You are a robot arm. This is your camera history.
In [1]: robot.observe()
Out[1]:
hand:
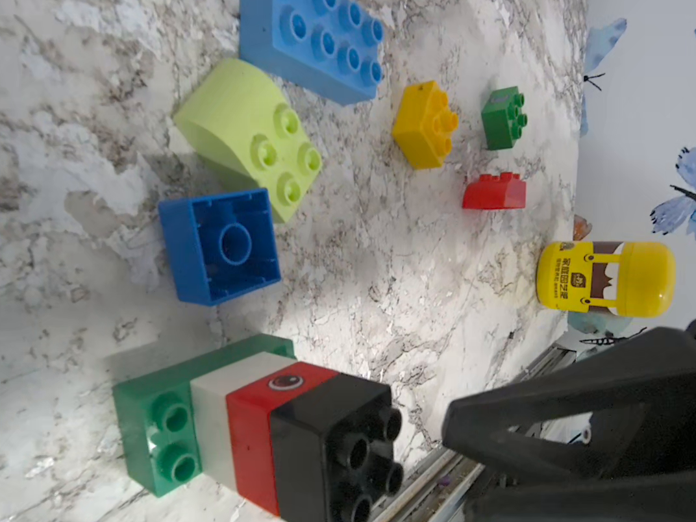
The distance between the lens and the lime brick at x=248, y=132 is 15.8 cm.
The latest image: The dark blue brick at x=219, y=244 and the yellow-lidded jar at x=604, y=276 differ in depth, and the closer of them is the dark blue brick.
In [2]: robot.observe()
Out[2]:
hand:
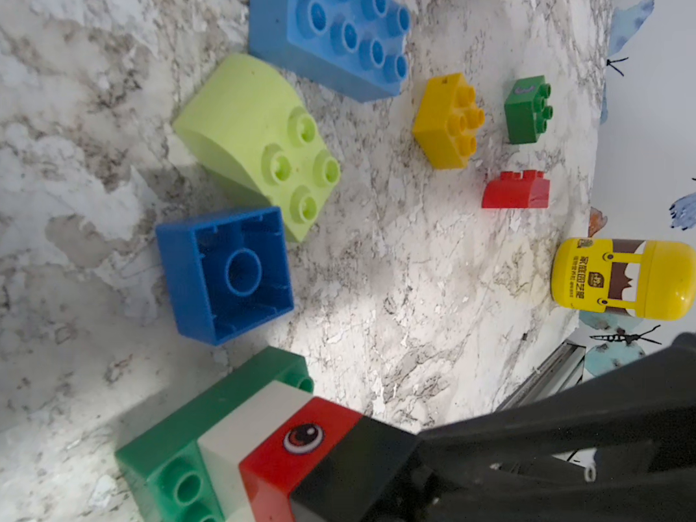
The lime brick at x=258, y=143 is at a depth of 13.7 cm.
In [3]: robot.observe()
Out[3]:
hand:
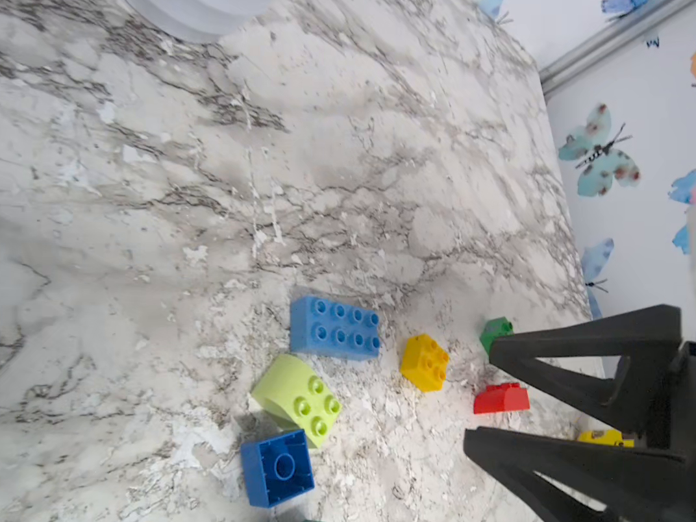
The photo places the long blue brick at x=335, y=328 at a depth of 28.6 cm.
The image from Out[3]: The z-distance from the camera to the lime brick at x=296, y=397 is 25.1 cm.
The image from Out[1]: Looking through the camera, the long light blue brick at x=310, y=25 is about 17.4 cm away.
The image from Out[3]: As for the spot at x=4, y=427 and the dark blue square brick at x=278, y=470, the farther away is the dark blue square brick at x=278, y=470.
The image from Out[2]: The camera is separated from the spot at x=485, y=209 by 32.9 cm.
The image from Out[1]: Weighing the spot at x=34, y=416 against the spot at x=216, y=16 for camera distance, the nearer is the spot at x=34, y=416.
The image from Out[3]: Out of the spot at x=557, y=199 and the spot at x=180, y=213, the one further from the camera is the spot at x=557, y=199.
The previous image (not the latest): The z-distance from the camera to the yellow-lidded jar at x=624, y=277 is 43.7 cm.
